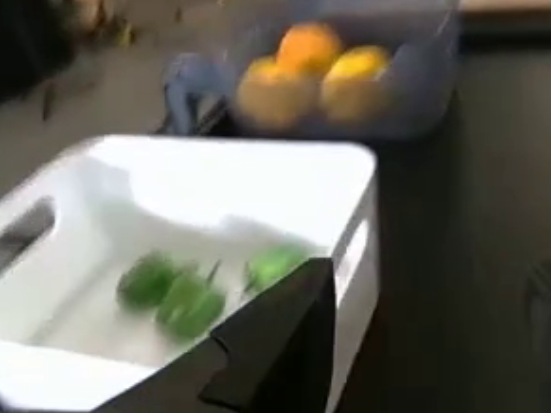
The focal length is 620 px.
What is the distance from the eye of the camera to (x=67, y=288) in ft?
1.261

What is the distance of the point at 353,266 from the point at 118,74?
130.40 inches

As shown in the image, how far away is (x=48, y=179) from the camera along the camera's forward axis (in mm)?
373

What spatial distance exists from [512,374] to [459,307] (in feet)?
0.166

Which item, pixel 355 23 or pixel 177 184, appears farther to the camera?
pixel 355 23

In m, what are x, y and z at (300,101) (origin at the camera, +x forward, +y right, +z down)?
(0.485, 0.021, -0.083)

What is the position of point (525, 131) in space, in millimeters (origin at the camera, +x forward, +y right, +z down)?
(446, 191, -57)

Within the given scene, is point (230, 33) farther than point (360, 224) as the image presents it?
Yes

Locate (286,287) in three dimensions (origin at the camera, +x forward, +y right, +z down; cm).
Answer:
(9.1, 0.2, 1.2)

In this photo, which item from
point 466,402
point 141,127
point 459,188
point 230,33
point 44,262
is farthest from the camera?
point 141,127

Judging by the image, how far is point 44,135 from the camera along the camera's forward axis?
2.932 metres

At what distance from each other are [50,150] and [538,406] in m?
2.751

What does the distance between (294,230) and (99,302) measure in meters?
0.124

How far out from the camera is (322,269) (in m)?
0.098

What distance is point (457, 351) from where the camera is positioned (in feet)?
0.971

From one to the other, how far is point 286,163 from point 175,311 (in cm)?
9.6

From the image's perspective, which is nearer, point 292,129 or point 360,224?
point 360,224

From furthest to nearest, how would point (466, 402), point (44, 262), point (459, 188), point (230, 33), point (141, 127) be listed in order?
point (141, 127) > point (230, 33) > point (459, 188) > point (44, 262) > point (466, 402)

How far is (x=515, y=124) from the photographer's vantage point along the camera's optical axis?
45.7 cm

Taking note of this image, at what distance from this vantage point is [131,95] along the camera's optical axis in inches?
122.59

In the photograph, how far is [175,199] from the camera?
378mm

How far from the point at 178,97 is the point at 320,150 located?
0.320 metres

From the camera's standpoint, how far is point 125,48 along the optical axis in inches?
147.86
